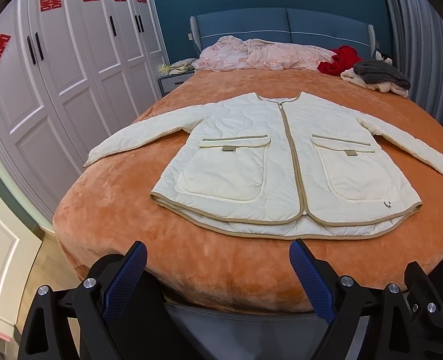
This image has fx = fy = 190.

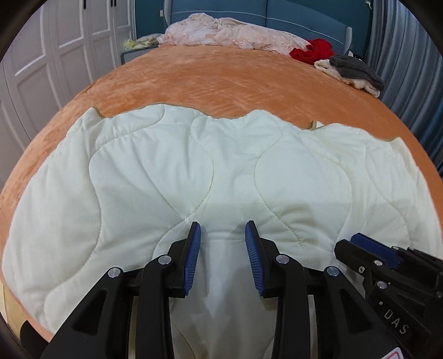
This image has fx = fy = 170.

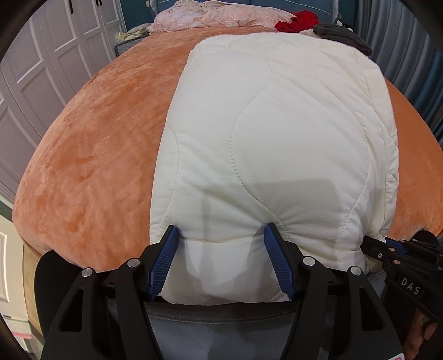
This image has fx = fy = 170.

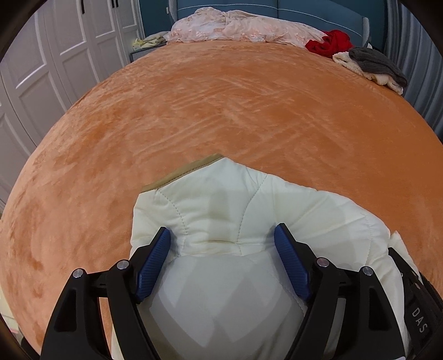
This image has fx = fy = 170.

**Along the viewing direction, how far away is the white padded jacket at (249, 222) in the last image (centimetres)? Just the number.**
11.6

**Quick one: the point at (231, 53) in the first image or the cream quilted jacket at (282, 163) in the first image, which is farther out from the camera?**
point at (231, 53) in the first image

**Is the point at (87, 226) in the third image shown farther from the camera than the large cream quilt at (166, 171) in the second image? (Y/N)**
Y

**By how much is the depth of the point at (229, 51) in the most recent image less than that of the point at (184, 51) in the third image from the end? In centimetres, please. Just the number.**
17.5

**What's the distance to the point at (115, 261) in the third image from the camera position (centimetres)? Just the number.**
14.8

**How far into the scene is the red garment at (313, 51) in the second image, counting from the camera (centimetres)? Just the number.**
85.1

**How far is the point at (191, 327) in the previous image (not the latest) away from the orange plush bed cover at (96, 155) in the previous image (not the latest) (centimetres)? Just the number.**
27.9

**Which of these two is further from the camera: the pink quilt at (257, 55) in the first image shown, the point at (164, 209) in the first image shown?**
pink quilt at (257, 55) in the first image shown

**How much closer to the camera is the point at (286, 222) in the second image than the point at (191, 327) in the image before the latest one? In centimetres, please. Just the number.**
2.1

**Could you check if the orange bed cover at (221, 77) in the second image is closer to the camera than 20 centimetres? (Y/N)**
N

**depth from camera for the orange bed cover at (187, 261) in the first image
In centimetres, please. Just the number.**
24.4

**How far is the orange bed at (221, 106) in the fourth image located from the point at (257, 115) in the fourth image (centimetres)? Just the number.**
6.0

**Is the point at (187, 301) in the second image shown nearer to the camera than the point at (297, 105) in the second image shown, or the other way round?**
point at (187, 301) in the second image shown

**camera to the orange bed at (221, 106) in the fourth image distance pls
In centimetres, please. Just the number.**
25.0

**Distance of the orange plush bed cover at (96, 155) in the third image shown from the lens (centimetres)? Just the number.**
22.2

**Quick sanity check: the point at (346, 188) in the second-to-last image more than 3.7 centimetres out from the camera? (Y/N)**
Y

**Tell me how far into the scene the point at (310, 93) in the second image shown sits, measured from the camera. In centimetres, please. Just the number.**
39.9

